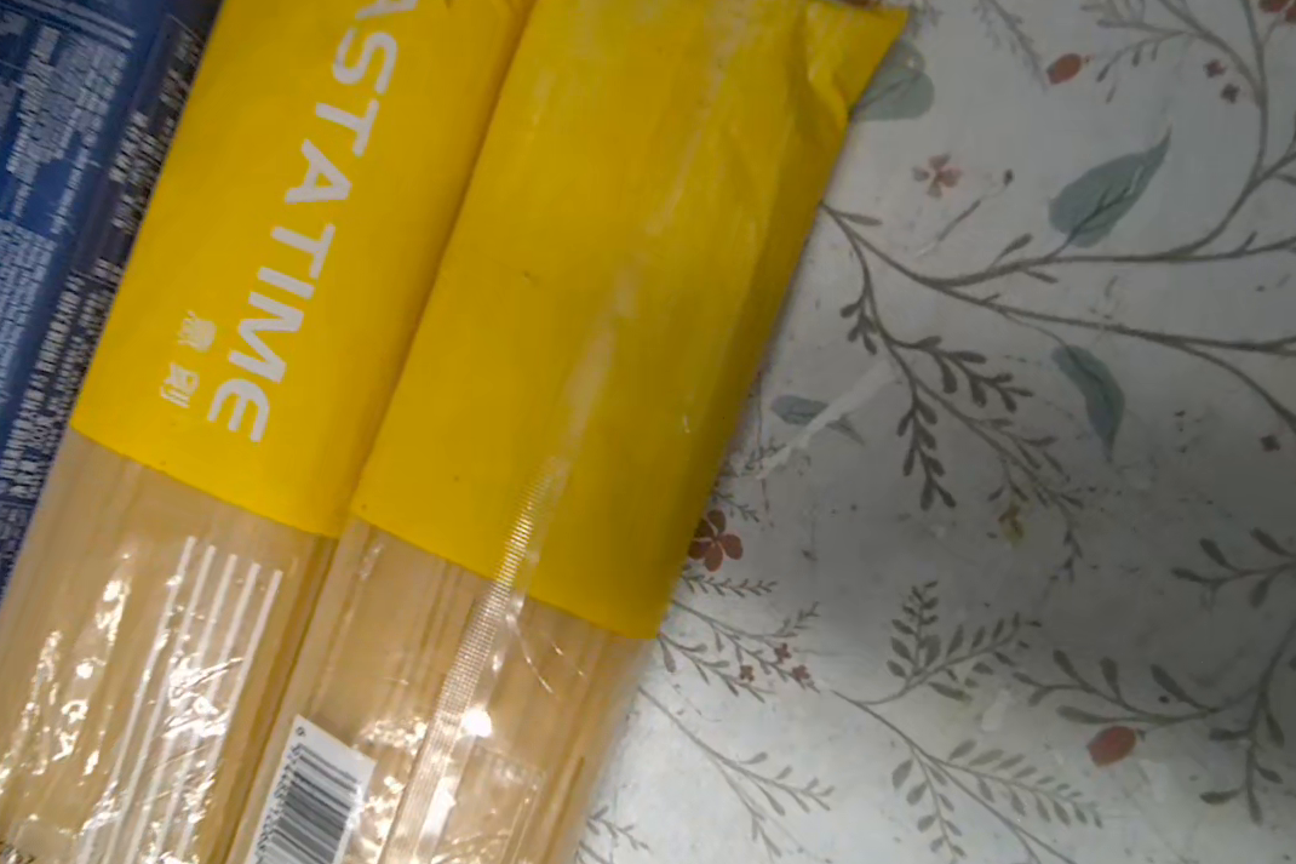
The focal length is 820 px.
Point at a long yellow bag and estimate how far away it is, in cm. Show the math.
Position in the image: (89, 793)
Edges: (86, 382), (354, 485)
Size in pixels = √((354 − 86)² + (485 − 382)²) = 287 px
Real size ≈ 7.5 cm
Depth = focal length × real size / size in pixels = 820 × 7.5 / 287 = 21.4 cm
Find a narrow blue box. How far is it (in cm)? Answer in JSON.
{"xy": [64, 19], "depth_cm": 20.5}
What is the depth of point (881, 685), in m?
0.20
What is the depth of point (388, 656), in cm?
19.0
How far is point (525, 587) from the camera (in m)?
0.18
